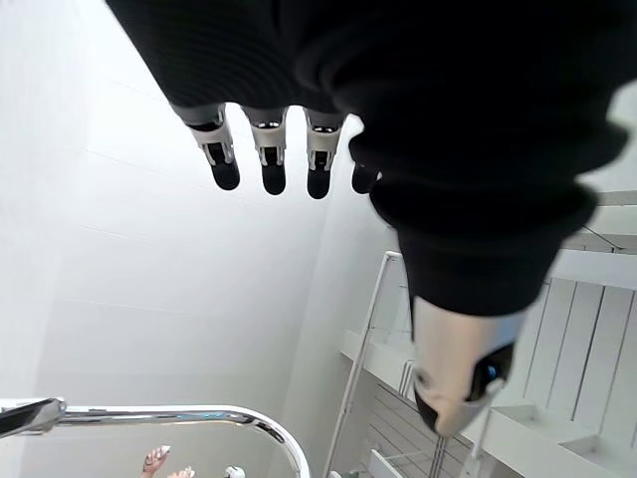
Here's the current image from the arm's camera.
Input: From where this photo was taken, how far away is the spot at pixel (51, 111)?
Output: 63 centimeters.
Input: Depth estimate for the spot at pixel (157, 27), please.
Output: 6 centimeters.
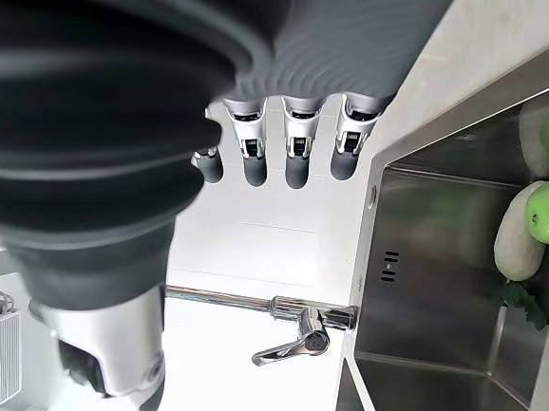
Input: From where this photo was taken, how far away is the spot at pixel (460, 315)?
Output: 43 centimeters.
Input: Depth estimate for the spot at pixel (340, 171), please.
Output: 18 centimeters.
